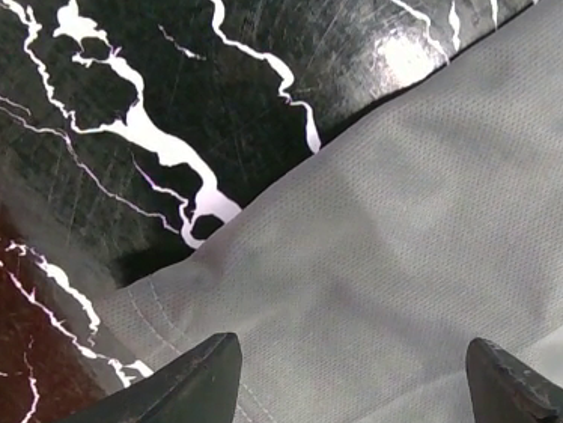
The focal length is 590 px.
<question>Nearer to camera: pixel column 462, row 128, or pixel column 283, row 417? Answer in a sentence.</question>
<answer>Looking at pixel column 462, row 128 and pixel column 283, row 417, the camera sits closer to pixel column 462, row 128.</answer>
<question>Camera-to-pixel column 294, row 336 range? Answer in a sentence.</question>
<answer>The distance between the camera and pixel column 294, row 336 comes out to 19.2 centimetres.</answer>
<question>What is the distance between the camera and pixel column 30, row 286? Answer in a sentence.</question>
<answer>Pixel column 30, row 286 appears at a camera distance of 18.5 centimetres.</answer>
<question>Distance of pixel column 378, row 328 from camera < 30 centimetres?</question>
<answer>Yes.</answer>
<question>what is distance between pixel column 378, row 328 and pixel column 283, row 417
Answer in a sentence.</question>
<answer>Pixel column 283, row 417 lies at a distance from pixel column 378, row 328 of about 4.6 centimetres.</answer>
<question>Of pixel column 113, row 417 and pixel column 185, row 131, which one is farther from the camera? Answer in a sentence.</question>
<answer>Of pixel column 185, row 131 and pixel column 113, row 417, the more distant from the viewpoint is pixel column 185, row 131.</answer>
<question>From pixel column 113, row 417, how far is pixel column 294, row 336? Answer in a sentence.</question>
<answer>Taking depth into account, pixel column 113, row 417 and pixel column 294, row 336 are 10.6 centimetres apart.</answer>
<question>distance pixel column 185, row 131 and pixel column 462, row 128
Answer in a sentence.</question>
<answer>The real-world distance between pixel column 185, row 131 and pixel column 462, row 128 is approximately 8.0 centimetres.</answer>
